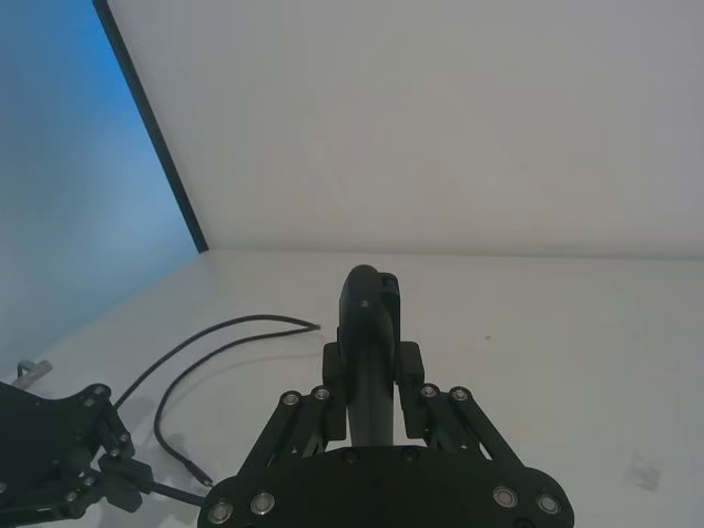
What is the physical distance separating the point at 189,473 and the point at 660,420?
0.370 metres

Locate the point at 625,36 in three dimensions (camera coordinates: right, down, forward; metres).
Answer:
(0.275, -0.229, 0.432)

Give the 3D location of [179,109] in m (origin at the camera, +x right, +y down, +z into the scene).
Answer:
(-0.297, -0.265, 0.744)

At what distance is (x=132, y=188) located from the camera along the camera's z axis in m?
0.783

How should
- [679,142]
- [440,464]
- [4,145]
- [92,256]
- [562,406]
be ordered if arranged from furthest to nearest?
[92,256]
[4,145]
[679,142]
[562,406]
[440,464]

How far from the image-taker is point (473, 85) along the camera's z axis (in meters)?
0.519

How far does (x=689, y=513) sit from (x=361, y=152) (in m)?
0.522

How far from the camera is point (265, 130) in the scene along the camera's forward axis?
27.09 inches

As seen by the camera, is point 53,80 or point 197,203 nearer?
point 53,80

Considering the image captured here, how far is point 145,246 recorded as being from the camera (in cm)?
82.9

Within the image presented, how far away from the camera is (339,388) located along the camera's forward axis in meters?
0.155

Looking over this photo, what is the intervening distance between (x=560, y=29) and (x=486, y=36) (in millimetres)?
76

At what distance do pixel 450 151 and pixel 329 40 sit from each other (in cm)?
21.4

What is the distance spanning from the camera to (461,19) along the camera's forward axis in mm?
487

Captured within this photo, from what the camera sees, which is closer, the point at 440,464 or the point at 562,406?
the point at 440,464

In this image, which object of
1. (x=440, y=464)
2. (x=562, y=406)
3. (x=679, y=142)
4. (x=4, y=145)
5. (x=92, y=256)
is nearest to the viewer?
(x=440, y=464)

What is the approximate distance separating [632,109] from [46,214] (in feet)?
2.732

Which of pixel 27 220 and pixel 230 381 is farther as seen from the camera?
pixel 27 220

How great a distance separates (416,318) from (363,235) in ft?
0.850

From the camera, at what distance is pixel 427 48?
51.9 cm

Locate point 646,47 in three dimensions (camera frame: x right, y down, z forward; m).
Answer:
(0.294, -0.216, 0.429)

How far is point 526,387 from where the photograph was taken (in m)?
0.364

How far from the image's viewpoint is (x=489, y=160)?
55.9cm
